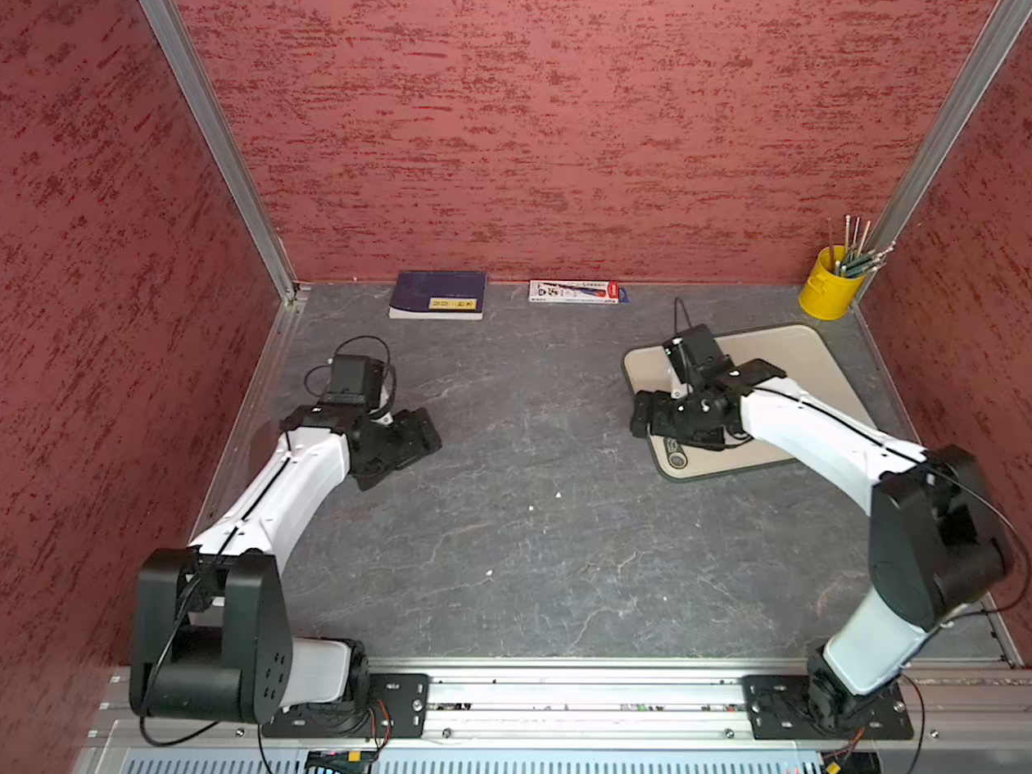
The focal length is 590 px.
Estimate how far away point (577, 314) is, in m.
1.194
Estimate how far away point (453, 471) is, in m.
0.965
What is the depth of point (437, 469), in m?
0.973
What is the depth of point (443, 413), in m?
1.040
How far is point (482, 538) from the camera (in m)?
0.900
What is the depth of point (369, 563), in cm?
86.8
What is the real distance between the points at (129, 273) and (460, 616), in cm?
64.8
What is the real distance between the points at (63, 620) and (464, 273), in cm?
82.5
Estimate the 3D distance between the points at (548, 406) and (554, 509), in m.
0.188
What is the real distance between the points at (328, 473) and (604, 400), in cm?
58.0
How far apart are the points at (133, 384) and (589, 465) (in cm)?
67.0
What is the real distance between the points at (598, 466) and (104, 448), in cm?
68.6
